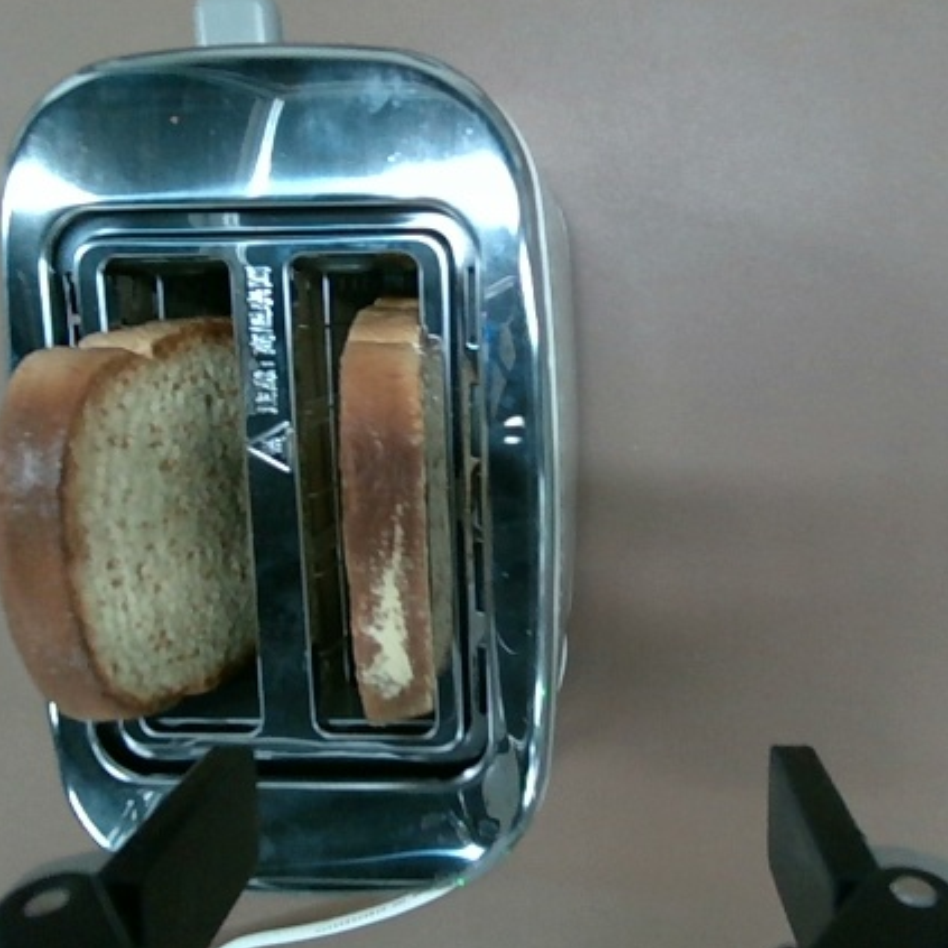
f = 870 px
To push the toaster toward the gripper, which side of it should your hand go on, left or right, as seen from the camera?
left
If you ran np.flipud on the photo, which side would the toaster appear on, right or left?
left
